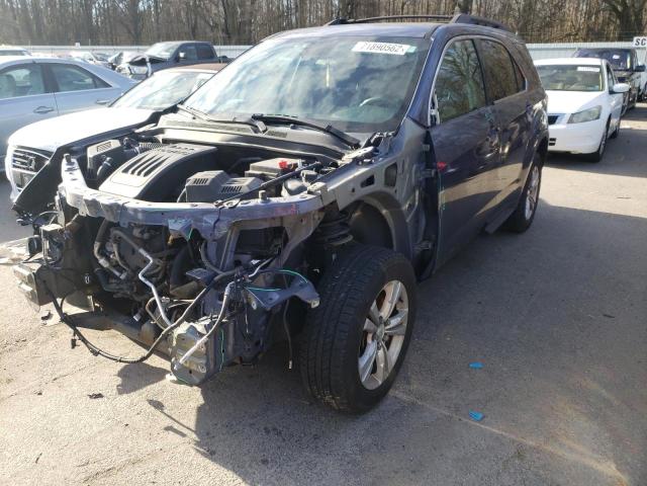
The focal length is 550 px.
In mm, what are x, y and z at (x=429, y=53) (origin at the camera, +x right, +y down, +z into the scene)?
(697, -1250, 3658)

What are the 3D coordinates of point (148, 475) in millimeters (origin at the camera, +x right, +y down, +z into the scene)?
(-815, 1078, 2576)

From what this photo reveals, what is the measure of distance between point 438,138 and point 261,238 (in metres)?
1.48

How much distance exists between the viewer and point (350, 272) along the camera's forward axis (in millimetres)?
2752

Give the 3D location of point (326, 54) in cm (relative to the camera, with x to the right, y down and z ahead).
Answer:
(2, -131, 386)

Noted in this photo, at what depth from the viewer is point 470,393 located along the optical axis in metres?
3.19

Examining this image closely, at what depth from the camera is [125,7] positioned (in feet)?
133

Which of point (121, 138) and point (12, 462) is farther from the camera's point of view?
point (121, 138)

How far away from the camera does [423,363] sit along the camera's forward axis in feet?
11.4

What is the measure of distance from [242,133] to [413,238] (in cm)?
124

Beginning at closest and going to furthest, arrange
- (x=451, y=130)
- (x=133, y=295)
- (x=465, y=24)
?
(x=133, y=295) → (x=451, y=130) → (x=465, y=24)

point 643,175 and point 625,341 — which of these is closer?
point 625,341

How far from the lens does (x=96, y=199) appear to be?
2621 mm

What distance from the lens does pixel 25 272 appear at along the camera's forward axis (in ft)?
9.55

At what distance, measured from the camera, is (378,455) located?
2.70m

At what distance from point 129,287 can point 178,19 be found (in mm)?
39891

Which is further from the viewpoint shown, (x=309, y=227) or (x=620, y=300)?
(x=620, y=300)

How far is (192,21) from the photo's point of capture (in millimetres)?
37344

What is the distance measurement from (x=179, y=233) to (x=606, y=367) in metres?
2.76

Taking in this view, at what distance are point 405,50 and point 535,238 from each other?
3.04 m

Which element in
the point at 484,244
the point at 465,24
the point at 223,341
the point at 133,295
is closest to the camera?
the point at 223,341

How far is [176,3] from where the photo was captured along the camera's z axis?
37.6 meters

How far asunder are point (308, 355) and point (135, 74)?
1706 cm
